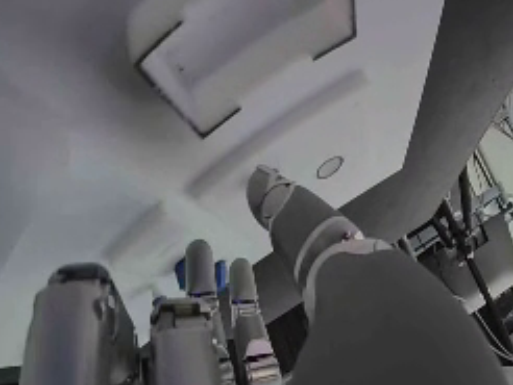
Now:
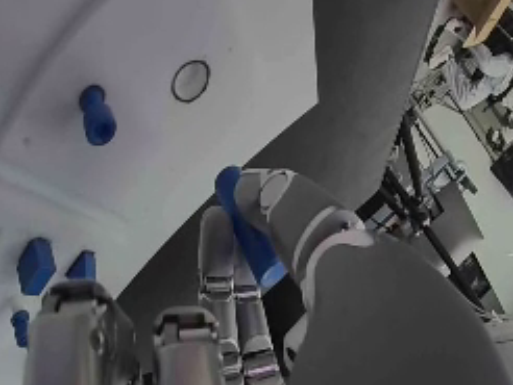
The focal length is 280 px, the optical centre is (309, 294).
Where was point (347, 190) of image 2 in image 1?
[404, 221]
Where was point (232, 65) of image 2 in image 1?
[356, 156]
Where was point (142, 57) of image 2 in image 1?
[306, 154]
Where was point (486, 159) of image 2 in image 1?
out of view
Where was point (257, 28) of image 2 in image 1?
[378, 132]
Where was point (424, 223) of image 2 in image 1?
[469, 255]
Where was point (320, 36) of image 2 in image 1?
[415, 127]
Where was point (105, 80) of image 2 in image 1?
[278, 166]
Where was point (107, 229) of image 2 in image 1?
[236, 248]
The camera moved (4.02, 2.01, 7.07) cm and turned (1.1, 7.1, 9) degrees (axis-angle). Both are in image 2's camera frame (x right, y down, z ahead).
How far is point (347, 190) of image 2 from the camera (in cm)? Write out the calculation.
In image 1: (404, 221)
Lens distortion: too large to triangulate
Estimated depth: about 51.4 cm
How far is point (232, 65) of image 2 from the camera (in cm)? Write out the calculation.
In image 1: (356, 156)
Lens distortion: too large to triangulate
Estimated depth: about 13.4 cm
